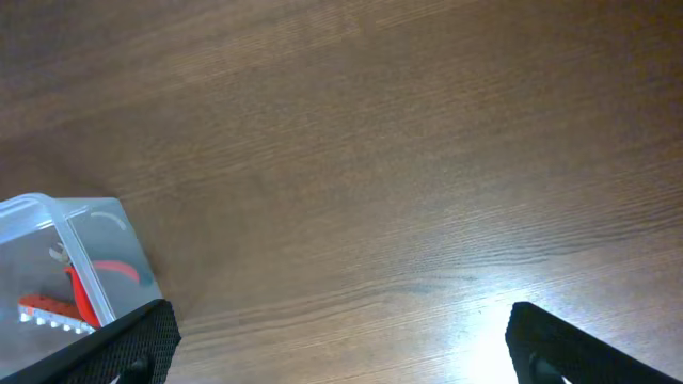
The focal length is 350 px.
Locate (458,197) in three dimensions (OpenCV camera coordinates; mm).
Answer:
(124, 7, 359)

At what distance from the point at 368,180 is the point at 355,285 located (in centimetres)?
11.2

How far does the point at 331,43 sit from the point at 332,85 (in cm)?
4.3

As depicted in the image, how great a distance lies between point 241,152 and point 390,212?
6.57 inches

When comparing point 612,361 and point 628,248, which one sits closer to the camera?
point 612,361

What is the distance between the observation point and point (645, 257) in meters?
0.360

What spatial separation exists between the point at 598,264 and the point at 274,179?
13.83 inches

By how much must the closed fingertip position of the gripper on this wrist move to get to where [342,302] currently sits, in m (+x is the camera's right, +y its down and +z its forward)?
(0.004, 0.084, 0.274)

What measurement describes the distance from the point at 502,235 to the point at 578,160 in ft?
0.359

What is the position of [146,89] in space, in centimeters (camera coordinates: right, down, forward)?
(-20.0, -10.6, 35.8)

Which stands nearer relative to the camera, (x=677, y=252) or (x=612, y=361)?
(x=612, y=361)

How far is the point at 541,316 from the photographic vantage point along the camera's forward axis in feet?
0.265

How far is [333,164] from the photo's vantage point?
359 mm

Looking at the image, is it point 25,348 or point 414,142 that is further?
point 25,348

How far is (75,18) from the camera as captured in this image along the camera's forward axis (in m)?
0.354

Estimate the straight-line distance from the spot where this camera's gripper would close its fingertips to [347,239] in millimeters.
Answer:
270

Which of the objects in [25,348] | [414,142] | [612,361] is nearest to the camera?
[612,361]

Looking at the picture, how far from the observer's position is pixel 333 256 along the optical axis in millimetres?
366

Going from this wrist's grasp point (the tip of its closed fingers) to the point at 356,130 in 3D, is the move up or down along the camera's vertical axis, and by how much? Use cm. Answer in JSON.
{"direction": "up", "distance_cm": 9.7}

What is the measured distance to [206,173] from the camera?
36.2cm

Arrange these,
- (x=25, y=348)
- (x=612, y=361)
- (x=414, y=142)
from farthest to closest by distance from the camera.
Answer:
(x=25, y=348)
(x=414, y=142)
(x=612, y=361)

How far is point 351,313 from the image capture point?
37.0 cm

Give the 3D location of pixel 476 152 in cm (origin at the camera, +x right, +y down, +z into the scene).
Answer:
(14.2, -4.0, 35.5)

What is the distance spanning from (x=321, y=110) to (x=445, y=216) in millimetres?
169

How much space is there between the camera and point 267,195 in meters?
0.363

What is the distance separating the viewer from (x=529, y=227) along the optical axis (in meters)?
0.360

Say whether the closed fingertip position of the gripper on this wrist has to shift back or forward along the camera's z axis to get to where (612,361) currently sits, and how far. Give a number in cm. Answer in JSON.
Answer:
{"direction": "back", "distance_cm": 3.3}
